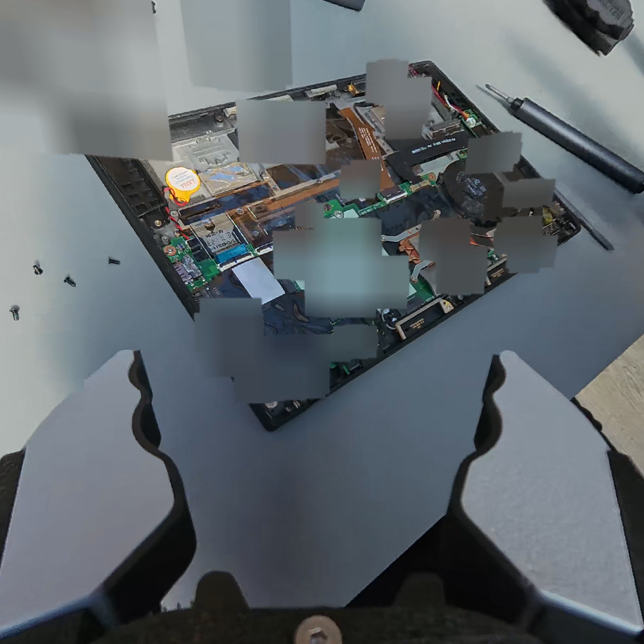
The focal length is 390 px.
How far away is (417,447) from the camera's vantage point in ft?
0.748

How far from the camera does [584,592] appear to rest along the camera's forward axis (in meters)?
0.053

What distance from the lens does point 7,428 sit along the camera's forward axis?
0.176 metres

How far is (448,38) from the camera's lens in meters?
0.453

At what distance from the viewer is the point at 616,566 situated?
56mm

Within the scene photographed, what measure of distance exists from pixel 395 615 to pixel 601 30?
0.691 meters

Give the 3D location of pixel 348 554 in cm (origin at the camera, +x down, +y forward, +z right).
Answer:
(12.4, 18.9, 1.4)

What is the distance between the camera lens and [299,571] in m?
0.179

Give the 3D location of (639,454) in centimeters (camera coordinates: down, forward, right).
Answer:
(46.6, 126.5, 107.0)

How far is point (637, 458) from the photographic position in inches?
49.47

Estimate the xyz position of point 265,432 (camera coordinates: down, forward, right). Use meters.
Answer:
(0.064, 0.208, -0.031)

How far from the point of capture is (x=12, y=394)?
0.184 m

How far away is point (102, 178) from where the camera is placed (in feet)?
0.825
